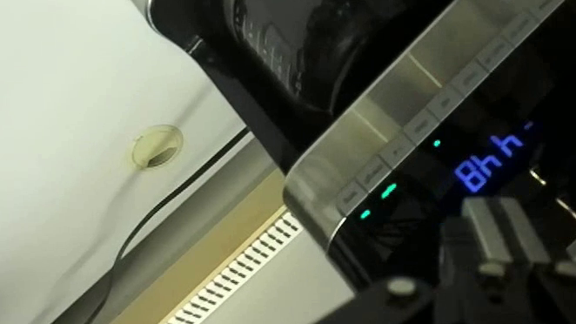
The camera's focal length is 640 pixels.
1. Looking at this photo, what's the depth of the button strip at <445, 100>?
11.4 inches
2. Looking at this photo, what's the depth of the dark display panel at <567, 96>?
10.3 inches
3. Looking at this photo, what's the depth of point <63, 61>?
25.5 inches
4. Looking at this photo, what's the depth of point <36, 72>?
25.3 inches
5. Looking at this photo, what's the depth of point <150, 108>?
29.1 inches
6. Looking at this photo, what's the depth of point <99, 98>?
27.5 inches
